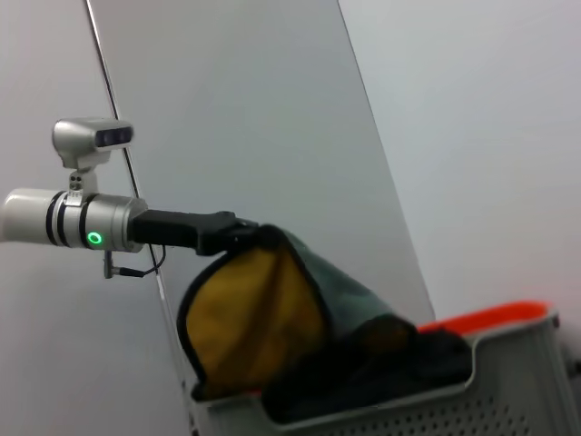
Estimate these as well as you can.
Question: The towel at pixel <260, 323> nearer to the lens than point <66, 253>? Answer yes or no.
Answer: yes

